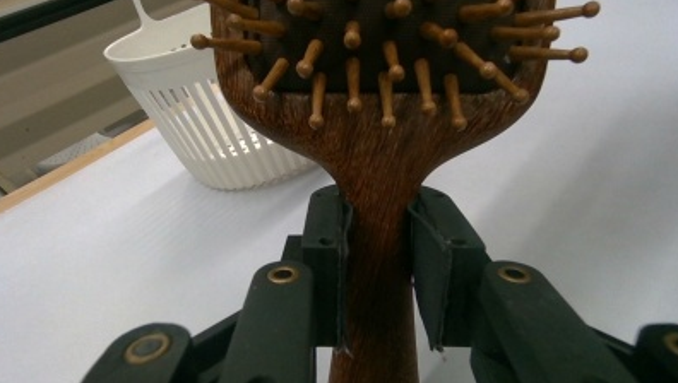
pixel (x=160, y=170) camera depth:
316 mm
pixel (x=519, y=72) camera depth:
84 mm
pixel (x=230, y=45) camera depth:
80 mm
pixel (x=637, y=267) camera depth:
151 mm
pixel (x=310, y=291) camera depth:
65 mm
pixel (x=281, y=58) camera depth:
84 mm
